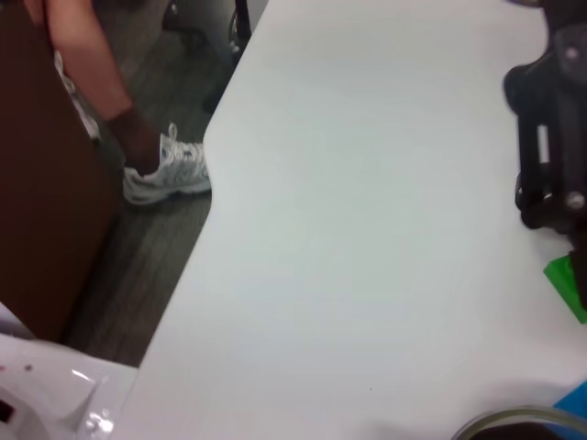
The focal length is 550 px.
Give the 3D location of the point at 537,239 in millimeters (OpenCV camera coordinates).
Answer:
(122, 9, 287)

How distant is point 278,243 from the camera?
0.970 ft

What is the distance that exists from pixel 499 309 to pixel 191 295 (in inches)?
5.94

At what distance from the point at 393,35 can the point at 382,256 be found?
178mm

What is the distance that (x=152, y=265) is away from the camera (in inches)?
45.15

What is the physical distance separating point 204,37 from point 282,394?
4.279 feet

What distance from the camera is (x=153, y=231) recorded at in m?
1.19

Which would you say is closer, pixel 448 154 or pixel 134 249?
pixel 448 154

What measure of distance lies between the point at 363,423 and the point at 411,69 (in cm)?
22.9

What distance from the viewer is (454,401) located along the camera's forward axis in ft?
0.80

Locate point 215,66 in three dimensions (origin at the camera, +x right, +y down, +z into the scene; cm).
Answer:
(-21.8, -40.6, 144.9)

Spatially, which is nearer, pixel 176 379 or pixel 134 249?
pixel 176 379

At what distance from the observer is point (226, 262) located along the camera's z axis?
29.1 centimetres

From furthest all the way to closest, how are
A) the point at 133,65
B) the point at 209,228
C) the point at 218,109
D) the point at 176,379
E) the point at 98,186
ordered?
1. the point at 133,65
2. the point at 98,186
3. the point at 218,109
4. the point at 209,228
5. the point at 176,379

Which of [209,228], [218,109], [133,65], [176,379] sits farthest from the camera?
[133,65]

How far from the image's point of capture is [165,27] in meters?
1.43

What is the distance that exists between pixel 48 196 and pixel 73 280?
0.18 meters

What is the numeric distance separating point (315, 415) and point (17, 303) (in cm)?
75.0

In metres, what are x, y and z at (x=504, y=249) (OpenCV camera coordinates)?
(0.105, 0.014, 0.285)

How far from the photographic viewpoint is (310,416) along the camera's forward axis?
0.24 meters

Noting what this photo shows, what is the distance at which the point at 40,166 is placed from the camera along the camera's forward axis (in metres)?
0.87

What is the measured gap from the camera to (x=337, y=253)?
0.950 ft

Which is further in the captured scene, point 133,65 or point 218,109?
point 133,65
